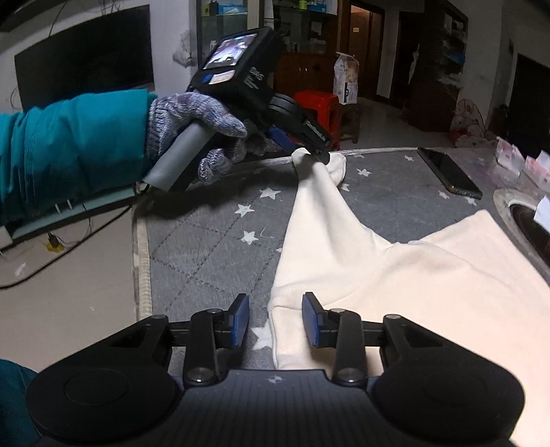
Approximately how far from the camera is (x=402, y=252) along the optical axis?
189mm

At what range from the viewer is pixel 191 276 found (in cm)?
19.3

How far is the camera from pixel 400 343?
0.067 m

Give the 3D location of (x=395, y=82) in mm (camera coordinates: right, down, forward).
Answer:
(2204, -2834, 3638)

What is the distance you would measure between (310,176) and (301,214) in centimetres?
5.4

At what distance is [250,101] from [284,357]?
0.664 feet

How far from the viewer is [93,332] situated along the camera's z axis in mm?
747

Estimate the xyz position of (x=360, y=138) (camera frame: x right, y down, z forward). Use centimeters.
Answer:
(88.1, -102.5, 239.8)

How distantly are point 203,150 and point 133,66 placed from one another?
5.605 feet

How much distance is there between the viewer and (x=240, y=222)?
245 millimetres

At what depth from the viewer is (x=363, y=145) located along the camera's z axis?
7.413 feet

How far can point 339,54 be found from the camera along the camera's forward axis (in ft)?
5.540

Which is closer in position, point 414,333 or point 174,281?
point 414,333

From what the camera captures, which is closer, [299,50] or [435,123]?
[299,50]

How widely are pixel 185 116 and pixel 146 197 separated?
0.122 meters

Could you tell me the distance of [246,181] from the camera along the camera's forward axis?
11.96 inches

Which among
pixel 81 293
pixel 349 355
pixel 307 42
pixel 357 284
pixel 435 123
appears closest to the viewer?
pixel 349 355

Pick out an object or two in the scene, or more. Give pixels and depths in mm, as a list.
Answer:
- grey star-patterned table cover [212, 247]: 218 mm
- cream garment [413, 275]: 185 mm
